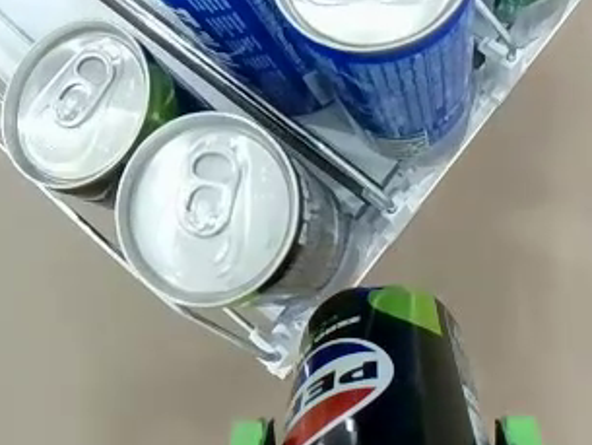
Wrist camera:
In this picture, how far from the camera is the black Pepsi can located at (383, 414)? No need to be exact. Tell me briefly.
About 132 millimeters from the camera.

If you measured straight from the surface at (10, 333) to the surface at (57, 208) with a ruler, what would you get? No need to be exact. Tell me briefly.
69 millimeters or so.

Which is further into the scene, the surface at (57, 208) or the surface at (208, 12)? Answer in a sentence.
The surface at (57, 208) is further.

